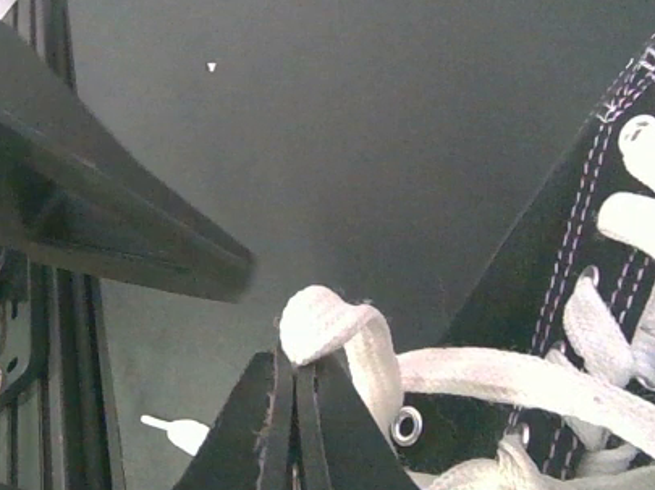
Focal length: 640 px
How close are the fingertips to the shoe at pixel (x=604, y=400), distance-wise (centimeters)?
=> 4.7 cm
